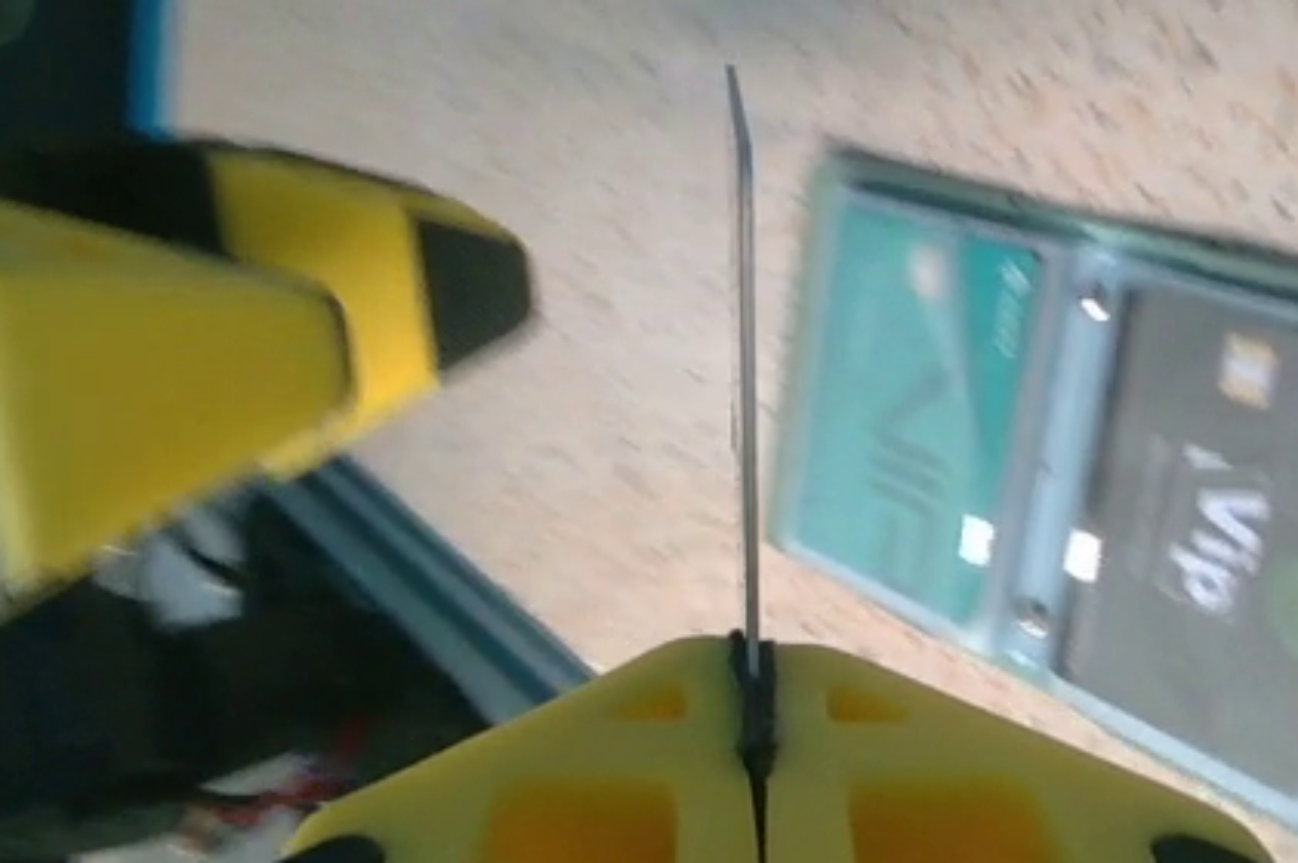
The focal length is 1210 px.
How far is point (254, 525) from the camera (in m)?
0.552
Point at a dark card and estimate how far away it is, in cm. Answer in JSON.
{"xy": [1234, 433], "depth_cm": 22.2}
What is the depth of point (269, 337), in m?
0.136
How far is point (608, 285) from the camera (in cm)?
37.0
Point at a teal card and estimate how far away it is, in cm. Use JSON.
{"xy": [911, 386], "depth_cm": 27.4}
